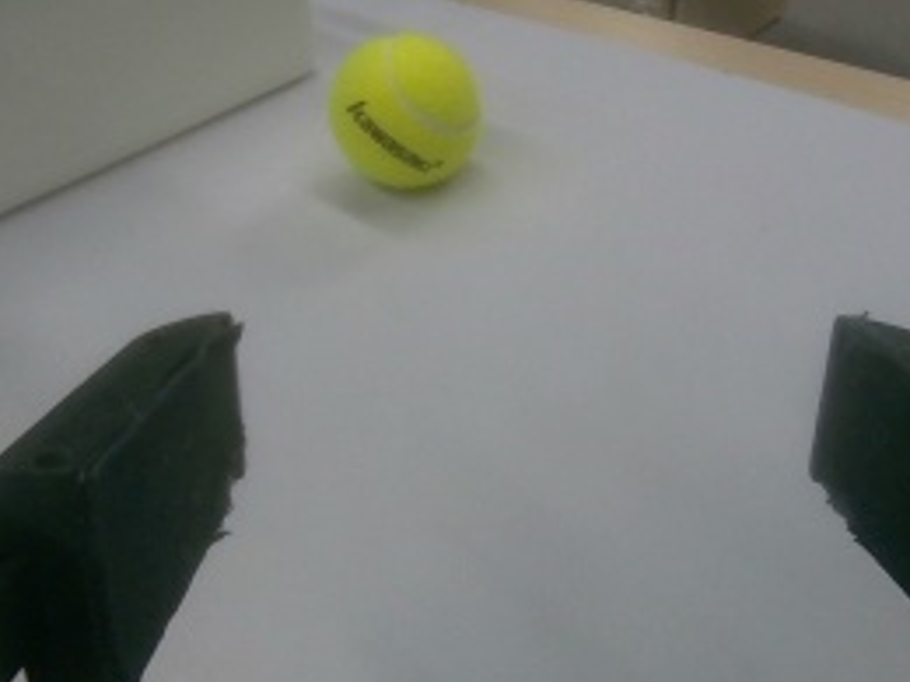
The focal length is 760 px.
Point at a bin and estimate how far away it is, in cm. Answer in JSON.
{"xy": [19, 71], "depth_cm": 32.6}
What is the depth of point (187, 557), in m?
0.079
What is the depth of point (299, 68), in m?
0.438
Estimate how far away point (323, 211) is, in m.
0.342
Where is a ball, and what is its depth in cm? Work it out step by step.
Position in the image: (407, 110)
Endpoints: (406, 33), (406, 190)
Size in pixels = 190 − 33 = 157 px
Real size ≈ 6.6 cm
Distance = focal length × real size ÷ size in pixels = 760 × 6.6 ÷ 157 = 31.9 cm
